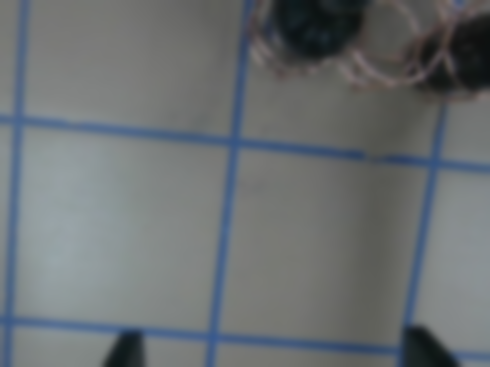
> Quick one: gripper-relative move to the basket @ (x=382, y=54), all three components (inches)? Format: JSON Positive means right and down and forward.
{"right_in": 5.9, "down_in": -6.8, "forward_in": 13.1}
